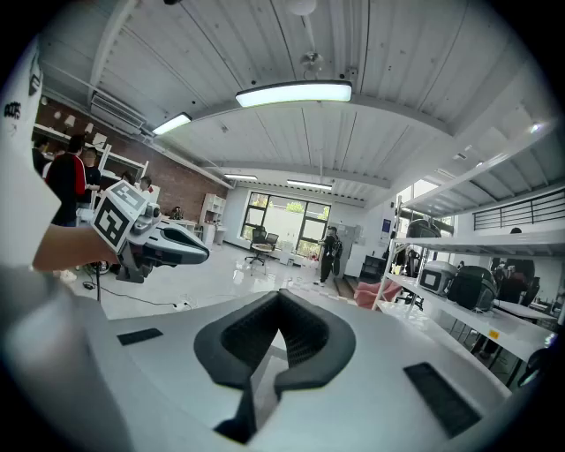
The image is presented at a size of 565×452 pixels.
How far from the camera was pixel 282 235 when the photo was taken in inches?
187.64

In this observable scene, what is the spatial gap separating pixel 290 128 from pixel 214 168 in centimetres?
291.4

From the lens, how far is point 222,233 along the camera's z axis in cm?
507.1

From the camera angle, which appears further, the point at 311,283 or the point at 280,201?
the point at 280,201

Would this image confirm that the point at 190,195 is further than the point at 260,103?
Yes

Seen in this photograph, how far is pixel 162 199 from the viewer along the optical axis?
3.07 meters

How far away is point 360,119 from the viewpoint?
1298 millimetres

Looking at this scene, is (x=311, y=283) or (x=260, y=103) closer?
(x=260, y=103)

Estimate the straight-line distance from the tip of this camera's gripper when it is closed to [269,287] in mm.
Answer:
2751

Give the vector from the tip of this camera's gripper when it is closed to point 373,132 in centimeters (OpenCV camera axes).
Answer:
(132.3, -137.3, 130.7)

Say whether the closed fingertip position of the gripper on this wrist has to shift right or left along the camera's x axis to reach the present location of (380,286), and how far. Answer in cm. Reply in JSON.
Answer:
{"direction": "right", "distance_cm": 120.3}

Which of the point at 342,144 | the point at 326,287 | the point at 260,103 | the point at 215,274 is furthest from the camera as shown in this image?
the point at 326,287

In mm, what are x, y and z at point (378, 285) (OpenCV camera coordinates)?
(1763, 1059, 1964)

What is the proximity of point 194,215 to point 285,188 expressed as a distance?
341.0 cm

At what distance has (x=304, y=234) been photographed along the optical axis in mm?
4611

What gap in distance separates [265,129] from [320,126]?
945 mm

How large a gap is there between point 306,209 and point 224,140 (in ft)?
10.72

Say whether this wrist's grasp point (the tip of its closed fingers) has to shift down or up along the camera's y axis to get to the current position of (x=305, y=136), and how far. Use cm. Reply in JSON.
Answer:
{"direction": "up", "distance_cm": 158.4}

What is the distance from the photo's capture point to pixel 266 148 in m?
2.62

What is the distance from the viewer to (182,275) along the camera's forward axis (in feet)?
6.47

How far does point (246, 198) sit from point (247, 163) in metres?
1.80

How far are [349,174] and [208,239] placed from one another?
4.69 meters

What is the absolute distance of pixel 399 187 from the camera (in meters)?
2.09

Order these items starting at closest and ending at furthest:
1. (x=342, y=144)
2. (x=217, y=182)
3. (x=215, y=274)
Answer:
(x=342, y=144) < (x=215, y=274) < (x=217, y=182)

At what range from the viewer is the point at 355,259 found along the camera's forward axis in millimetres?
3701

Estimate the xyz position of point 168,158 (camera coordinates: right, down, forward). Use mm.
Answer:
(-3177, -1941, 2877)

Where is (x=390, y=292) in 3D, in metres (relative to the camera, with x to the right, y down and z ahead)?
(1.625, 0.971, 1.510)
